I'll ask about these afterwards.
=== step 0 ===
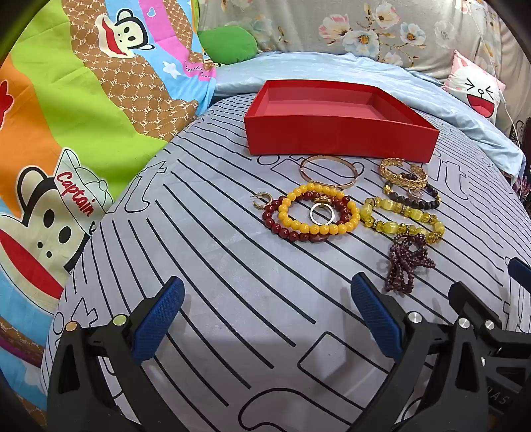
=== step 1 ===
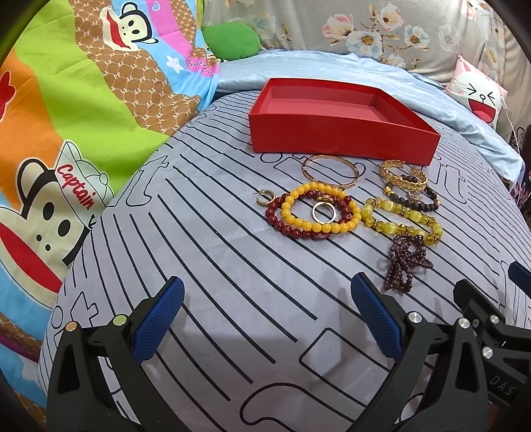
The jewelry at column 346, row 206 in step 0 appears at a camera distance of 167 mm.
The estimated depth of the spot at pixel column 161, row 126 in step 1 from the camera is 319 mm.
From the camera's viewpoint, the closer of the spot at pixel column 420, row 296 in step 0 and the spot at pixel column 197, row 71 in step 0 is the spot at pixel column 420, row 296 in step 0.
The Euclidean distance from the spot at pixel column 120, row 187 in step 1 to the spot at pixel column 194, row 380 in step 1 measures 285 mm.
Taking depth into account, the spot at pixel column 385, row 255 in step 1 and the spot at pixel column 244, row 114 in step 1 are 314 mm apart.
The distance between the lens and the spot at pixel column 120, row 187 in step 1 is 254 mm.
